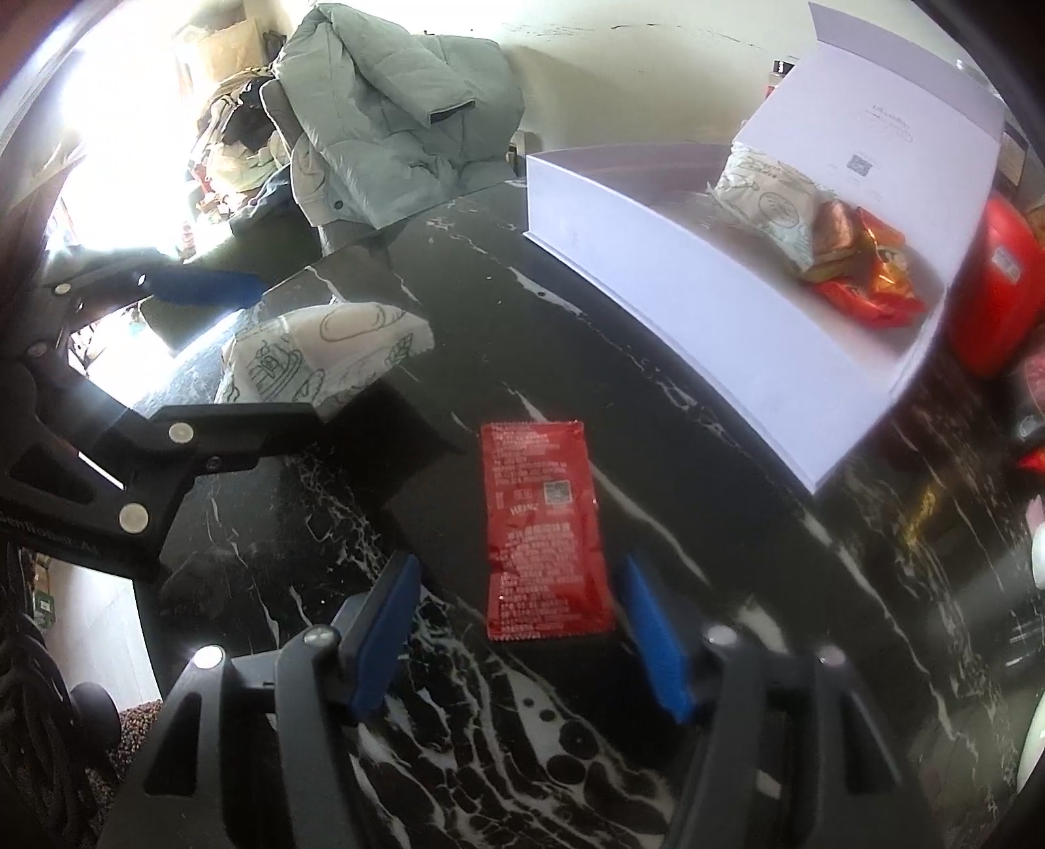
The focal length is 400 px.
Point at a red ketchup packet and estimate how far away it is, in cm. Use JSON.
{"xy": [549, 588], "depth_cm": 11.9}
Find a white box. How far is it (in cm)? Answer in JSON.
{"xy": [810, 379], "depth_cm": 11.3}
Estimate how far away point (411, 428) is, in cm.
16.0
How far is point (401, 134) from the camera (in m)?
0.546
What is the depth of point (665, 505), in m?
0.137
